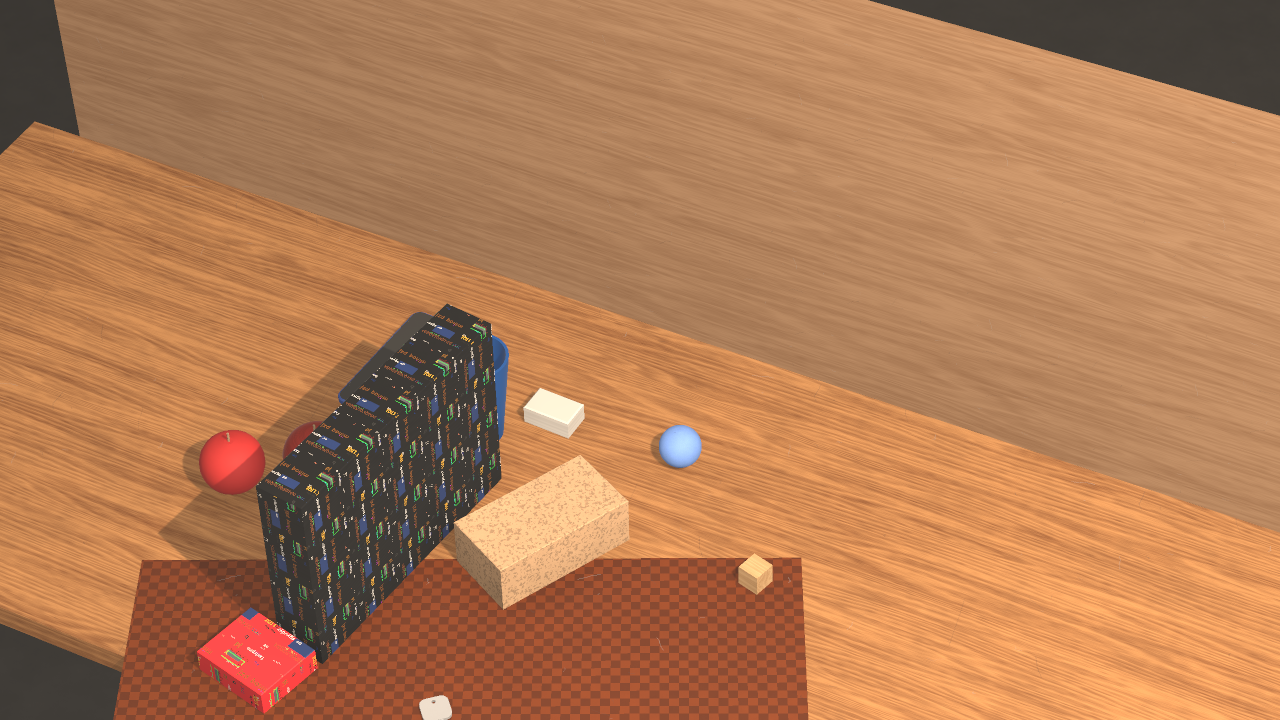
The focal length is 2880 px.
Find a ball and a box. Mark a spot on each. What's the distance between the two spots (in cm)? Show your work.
Ball: pixel (680, 446), depth ≈ 284.2 cm
Box: pixel (382, 481), depth ≈ 265.4 cm
Offset across the image ≈ 27.9 cm
Depth offset = 284.2 - 265.4 = 18.8 cm
Total distance = √(offset across the image² + depth offset²) = √(27.9² + 18.8²) = 33.6 cm
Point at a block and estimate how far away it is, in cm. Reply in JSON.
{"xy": [755, 574], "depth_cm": 273.6}
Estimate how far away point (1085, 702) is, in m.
2.647
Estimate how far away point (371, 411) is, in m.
2.633
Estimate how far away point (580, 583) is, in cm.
276.1
